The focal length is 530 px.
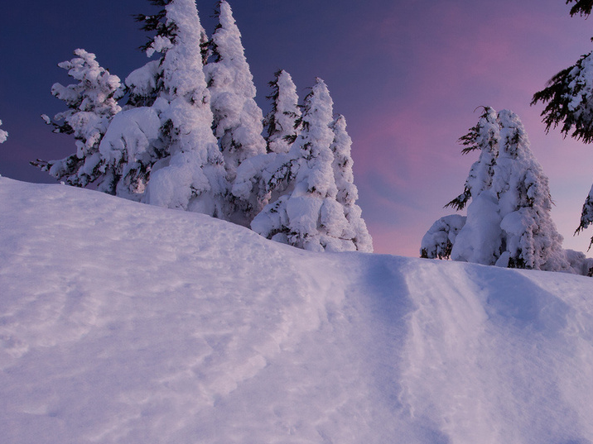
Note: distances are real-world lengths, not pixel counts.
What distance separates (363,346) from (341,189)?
19.0m

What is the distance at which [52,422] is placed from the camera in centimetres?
212

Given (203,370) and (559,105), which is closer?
(203,370)

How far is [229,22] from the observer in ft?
64.5

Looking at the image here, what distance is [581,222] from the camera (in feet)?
28.8

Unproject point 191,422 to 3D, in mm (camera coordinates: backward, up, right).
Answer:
(-2259, -817, -394)

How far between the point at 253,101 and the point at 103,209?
682 inches

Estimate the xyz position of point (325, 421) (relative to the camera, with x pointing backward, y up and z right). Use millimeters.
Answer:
(-2455, -926, 157)

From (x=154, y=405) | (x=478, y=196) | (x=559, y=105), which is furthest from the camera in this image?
(x=478, y=196)

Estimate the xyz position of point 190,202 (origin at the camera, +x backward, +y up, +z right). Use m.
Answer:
(-16.46, 0.56, -2.89)

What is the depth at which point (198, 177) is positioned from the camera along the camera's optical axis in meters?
16.5

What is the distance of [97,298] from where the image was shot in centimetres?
276

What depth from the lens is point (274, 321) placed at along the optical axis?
9.76 feet

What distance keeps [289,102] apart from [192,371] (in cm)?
2243

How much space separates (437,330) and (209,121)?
48.1 feet

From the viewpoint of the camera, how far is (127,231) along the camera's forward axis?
3.40m

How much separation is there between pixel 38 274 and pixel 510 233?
12030 mm

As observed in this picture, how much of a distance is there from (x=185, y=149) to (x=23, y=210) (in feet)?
44.5

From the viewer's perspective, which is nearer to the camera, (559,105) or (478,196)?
(559,105)

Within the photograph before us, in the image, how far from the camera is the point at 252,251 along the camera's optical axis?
11.7ft

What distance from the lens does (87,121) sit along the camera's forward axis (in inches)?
954

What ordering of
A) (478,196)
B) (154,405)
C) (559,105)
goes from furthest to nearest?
(478,196), (559,105), (154,405)

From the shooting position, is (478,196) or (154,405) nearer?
(154,405)
